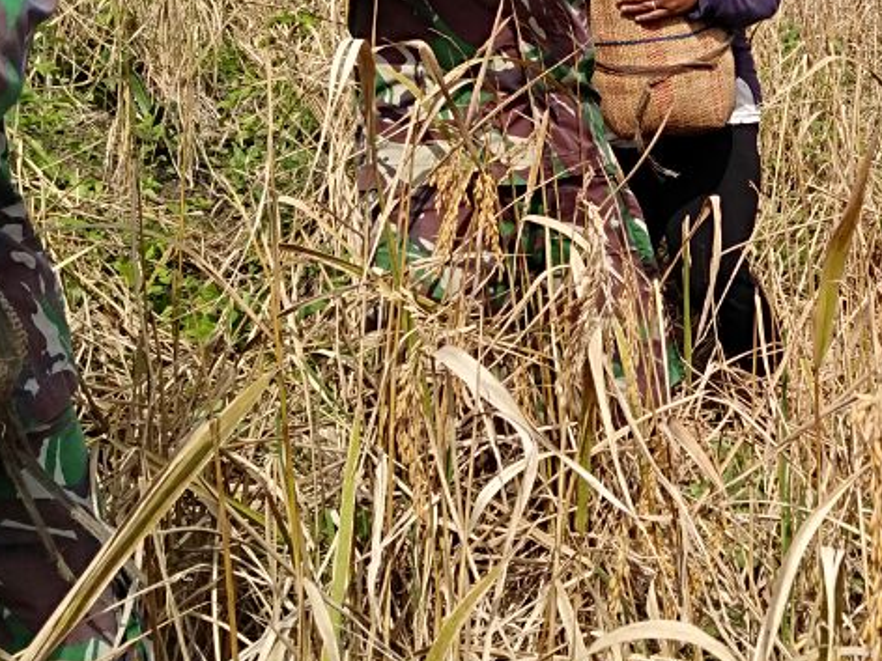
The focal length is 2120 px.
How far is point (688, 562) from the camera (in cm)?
214.6
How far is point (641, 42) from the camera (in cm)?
340.9
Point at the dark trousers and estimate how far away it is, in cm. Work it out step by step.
Position in the image: (709, 236)
Endpoints: (682, 133), (742, 368)
Size in pixels = sqrt((742 - 682)^2 + (368 - 133)^2) = 243 px
Actual size: about 40.8 cm
Distance from the camera = focal length * actual size / size in pixels = 2120 * 40.8 / 243 = 356.0 cm
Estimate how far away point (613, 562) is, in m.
2.12
